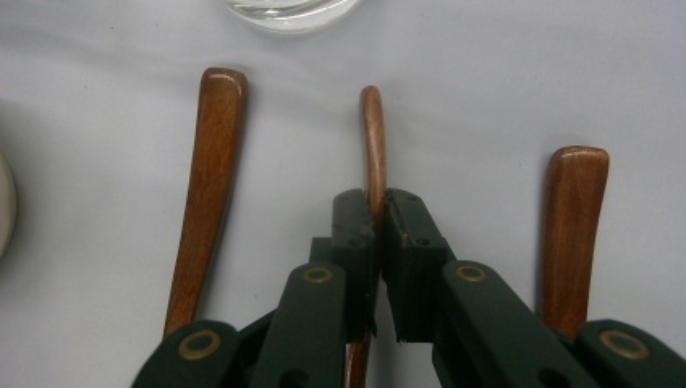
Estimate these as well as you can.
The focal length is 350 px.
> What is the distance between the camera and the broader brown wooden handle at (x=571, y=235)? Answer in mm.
About 105mm
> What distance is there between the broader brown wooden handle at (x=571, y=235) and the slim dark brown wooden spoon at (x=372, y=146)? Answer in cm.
About 6.5cm
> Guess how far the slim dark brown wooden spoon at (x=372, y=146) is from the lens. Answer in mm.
About 108mm
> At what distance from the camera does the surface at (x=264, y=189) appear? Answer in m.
About 0.120m
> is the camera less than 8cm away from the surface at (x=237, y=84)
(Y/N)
N
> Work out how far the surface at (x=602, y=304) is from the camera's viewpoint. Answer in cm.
About 10.9cm
